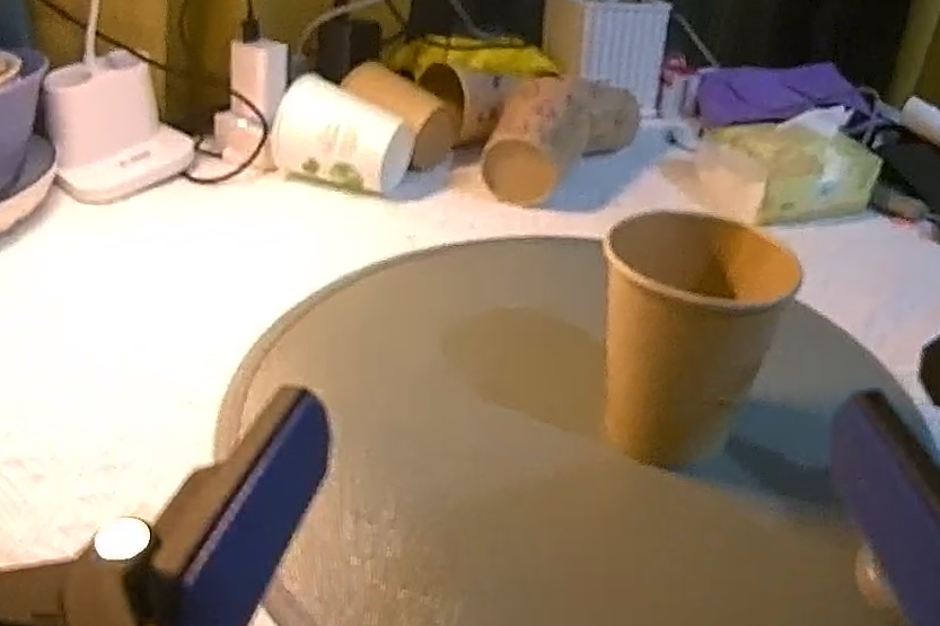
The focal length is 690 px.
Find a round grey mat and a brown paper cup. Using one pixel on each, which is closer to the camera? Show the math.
Round grey mat: at (467, 614), depth ≈ 18.5 cm
Brown paper cup: at (693, 349), depth ≈ 22.5 cm
Compare the depths: 18.5 < 22.5
Closer to the camera: round grey mat
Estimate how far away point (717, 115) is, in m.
0.641
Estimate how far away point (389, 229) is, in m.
0.413
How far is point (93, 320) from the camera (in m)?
0.274
